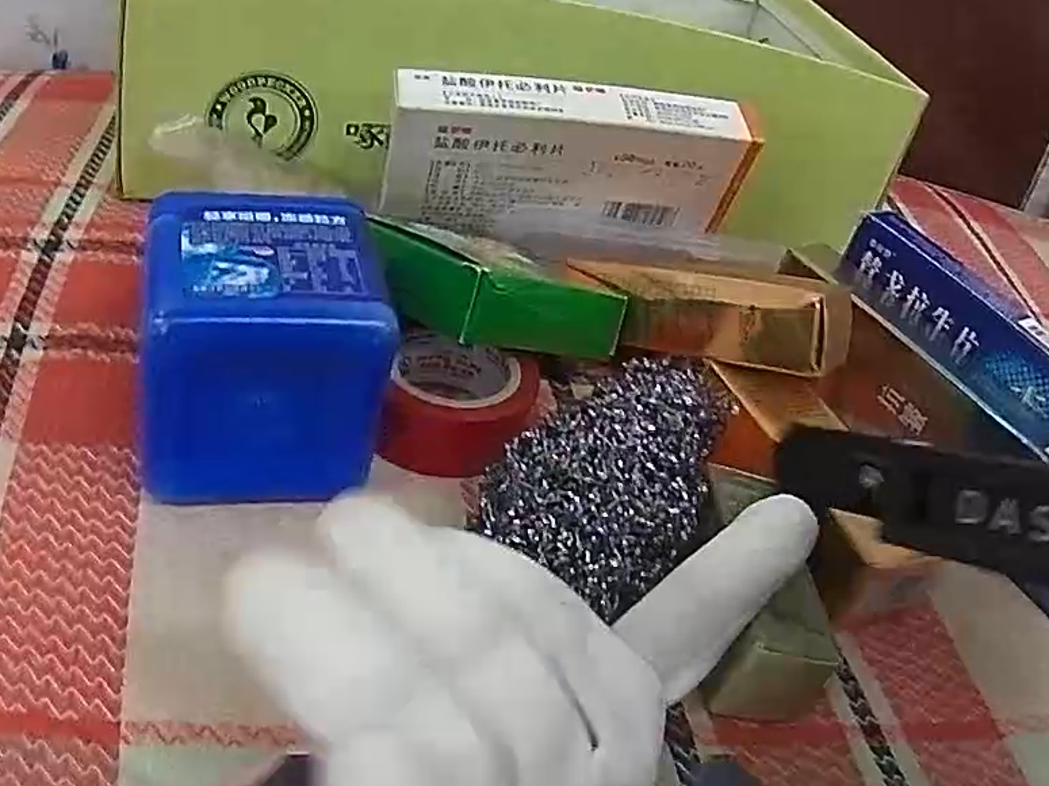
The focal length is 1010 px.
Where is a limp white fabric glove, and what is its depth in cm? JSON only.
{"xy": [481, 724], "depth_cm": 14.1}
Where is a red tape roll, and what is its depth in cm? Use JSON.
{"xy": [458, 406], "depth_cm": 24.3}
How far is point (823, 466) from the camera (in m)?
0.183
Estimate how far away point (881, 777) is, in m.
0.210
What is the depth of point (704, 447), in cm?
22.7
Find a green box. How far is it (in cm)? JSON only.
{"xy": [255, 39], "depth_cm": 27.3}
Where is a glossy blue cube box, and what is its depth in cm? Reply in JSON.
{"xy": [270, 333], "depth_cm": 19.6}
